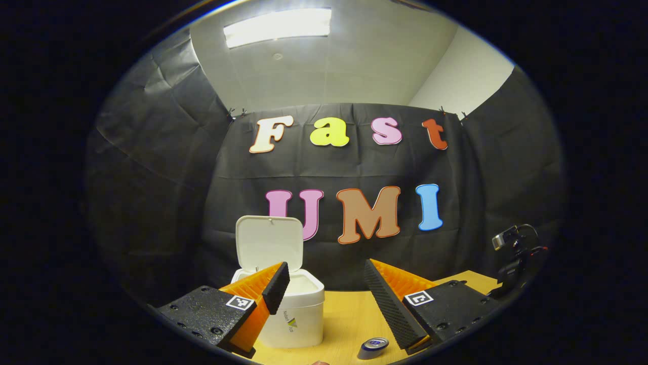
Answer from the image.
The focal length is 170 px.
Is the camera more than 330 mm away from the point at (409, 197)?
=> Yes.
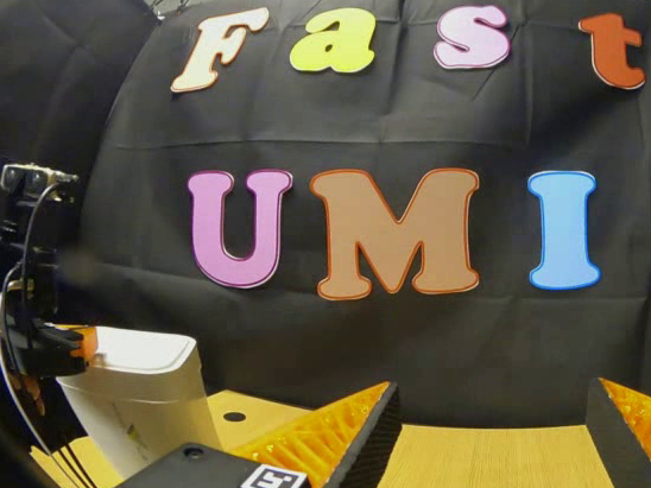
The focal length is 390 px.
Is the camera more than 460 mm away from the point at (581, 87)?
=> Yes.
